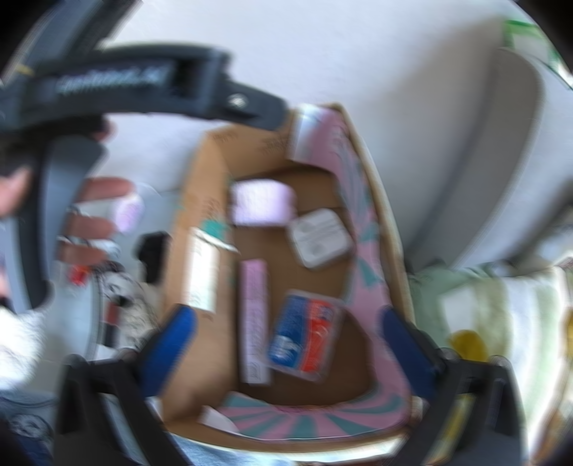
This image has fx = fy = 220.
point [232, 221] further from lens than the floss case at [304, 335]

yes

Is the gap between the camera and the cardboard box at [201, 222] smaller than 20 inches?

yes

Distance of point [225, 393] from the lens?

6.7 inches

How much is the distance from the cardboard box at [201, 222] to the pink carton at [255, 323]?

4.5 inches

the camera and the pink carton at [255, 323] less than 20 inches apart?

yes

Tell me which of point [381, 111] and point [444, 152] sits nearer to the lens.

point [381, 111]

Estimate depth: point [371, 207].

6.1 inches

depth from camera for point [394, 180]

13.8 inches

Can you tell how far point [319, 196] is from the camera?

10.6 inches

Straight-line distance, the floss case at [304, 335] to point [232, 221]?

6.1 inches

